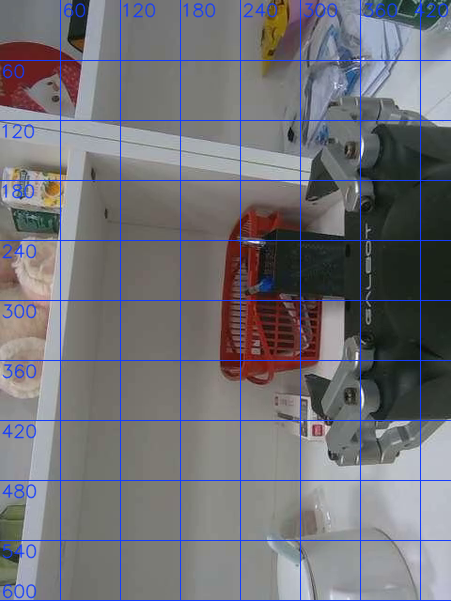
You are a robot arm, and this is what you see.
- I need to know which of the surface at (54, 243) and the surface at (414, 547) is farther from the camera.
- The surface at (54, 243).
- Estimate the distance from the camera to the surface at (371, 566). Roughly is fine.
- 31 cm.
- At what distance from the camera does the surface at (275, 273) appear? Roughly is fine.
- 41 cm.
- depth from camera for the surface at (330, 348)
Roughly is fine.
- 50 cm.
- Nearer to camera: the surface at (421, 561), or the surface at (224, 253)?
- The surface at (421, 561).
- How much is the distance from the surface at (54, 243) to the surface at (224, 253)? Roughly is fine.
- 32 cm.
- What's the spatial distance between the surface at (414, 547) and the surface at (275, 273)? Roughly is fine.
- 28 cm.
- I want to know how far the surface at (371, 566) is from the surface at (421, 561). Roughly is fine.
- 4 cm.
